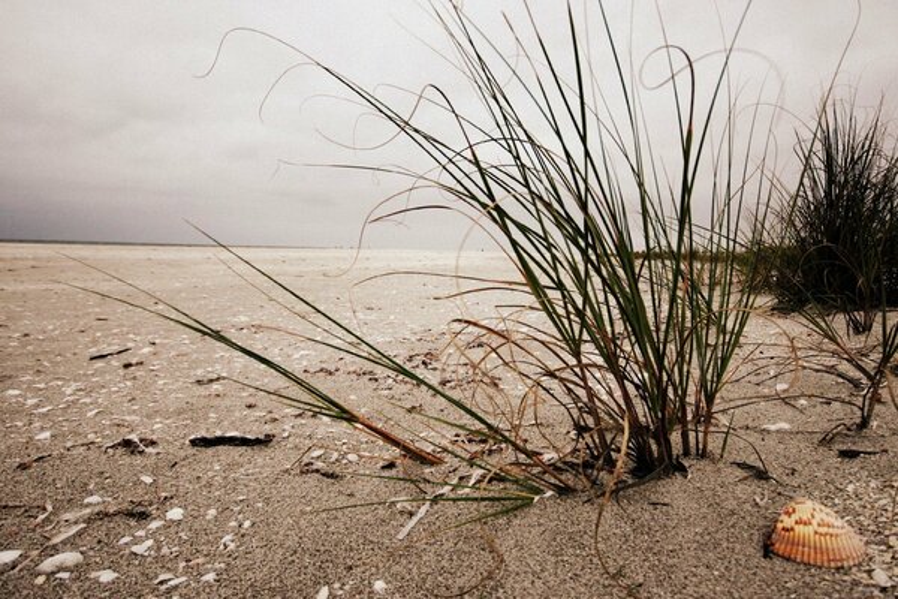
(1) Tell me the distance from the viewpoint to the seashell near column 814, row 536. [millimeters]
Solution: Estimated at 407 mm.
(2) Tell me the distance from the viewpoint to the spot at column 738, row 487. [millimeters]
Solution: Estimated at 512 mm.
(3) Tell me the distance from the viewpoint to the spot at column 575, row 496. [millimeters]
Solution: Estimated at 520 mm.
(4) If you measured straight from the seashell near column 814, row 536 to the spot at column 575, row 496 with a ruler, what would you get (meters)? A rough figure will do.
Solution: About 0.19 m apart.
